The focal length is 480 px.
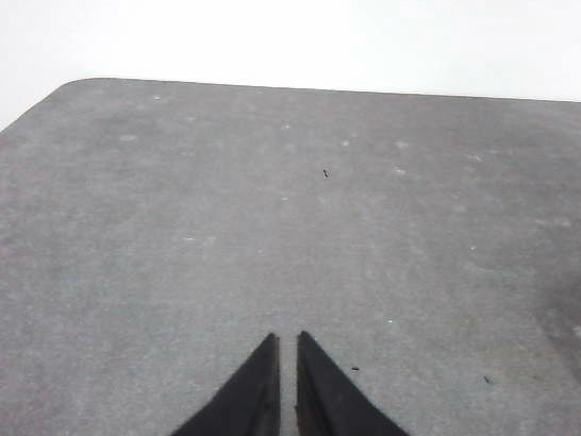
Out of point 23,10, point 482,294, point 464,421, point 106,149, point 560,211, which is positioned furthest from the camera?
point 23,10

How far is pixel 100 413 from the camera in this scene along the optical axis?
0.763 feet

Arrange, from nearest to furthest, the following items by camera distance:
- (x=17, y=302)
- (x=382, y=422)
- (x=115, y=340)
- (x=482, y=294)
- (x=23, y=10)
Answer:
(x=382, y=422)
(x=115, y=340)
(x=17, y=302)
(x=482, y=294)
(x=23, y=10)

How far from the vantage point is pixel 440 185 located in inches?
18.45

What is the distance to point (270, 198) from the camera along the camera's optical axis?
1.397ft

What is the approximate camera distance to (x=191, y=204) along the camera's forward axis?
40.8cm

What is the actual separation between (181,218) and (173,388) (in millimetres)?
168

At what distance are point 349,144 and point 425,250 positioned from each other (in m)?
0.206

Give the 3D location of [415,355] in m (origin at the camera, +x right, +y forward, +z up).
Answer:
(0.072, 0.277, -0.080)

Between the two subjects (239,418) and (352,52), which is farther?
(352,52)

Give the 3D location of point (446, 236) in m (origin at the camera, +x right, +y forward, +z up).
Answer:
(0.125, 0.389, -0.015)

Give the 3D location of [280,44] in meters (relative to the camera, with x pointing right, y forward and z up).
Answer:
(-0.014, 0.674, 0.240)

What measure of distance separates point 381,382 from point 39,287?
8.60 inches

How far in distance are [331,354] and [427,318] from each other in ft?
0.235

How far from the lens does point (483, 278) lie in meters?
0.345

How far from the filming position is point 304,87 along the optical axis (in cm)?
70.7

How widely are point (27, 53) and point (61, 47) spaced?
0.049 m

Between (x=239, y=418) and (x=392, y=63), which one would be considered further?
(x=392, y=63)

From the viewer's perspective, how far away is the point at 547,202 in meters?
0.450

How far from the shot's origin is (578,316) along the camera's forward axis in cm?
31.6

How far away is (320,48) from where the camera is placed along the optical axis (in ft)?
2.226

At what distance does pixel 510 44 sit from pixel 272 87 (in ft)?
1.098

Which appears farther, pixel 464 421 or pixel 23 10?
pixel 23 10
